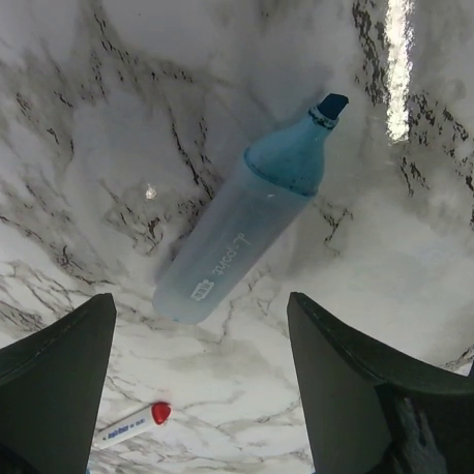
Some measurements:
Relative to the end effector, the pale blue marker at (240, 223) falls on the right.
